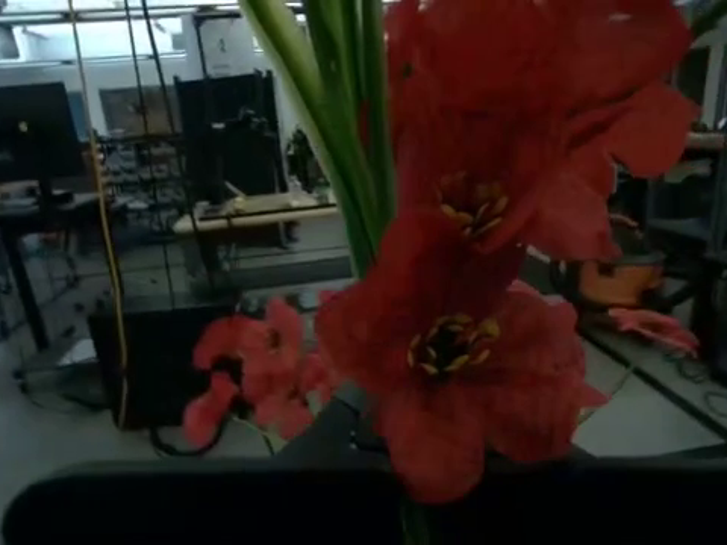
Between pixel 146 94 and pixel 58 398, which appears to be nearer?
pixel 58 398

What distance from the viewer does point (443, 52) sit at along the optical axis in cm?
7.5

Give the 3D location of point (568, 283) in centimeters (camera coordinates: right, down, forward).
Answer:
(126.0, 7.1, 298.7)

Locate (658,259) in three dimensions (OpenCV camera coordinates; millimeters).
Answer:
(1604, -70, 2632)

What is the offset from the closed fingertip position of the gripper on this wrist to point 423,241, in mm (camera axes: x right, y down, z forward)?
(-3, -25, -38)

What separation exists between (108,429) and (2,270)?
130.8 cm

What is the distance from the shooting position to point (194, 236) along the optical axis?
2455 mm

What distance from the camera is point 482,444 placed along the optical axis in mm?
64

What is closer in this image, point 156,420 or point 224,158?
point 156,420

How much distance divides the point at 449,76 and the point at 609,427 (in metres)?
2.280

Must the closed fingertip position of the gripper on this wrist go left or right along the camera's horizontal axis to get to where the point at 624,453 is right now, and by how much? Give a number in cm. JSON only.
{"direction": "right", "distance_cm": 99.1}

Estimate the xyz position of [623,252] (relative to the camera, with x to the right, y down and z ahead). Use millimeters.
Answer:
(1468, -115, 2739)

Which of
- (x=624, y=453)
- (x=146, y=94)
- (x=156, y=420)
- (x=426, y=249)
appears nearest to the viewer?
(x=426, y=249)

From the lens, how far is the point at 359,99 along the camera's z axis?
0.083 m

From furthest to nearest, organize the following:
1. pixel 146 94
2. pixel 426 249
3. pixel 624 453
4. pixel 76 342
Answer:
pixel 146 94, pixel 76 342, pixel 624 453, pixel 426 249

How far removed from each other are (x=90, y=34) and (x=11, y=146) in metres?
1.750

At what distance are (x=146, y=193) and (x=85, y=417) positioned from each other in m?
1.537

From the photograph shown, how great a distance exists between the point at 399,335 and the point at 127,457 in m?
2.314

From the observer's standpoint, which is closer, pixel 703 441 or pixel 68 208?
pixel 703 441

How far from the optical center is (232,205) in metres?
2.743

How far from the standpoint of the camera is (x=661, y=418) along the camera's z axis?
2024 millimetres

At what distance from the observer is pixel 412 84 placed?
7.8 cm

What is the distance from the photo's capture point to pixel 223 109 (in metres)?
2.731

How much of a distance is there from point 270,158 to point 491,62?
2.872 metres

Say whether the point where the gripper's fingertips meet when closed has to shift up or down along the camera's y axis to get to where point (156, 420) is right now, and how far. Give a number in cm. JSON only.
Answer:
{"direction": "down", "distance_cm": 63.3}

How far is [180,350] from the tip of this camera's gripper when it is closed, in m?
2.163

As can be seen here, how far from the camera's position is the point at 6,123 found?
2.252 m
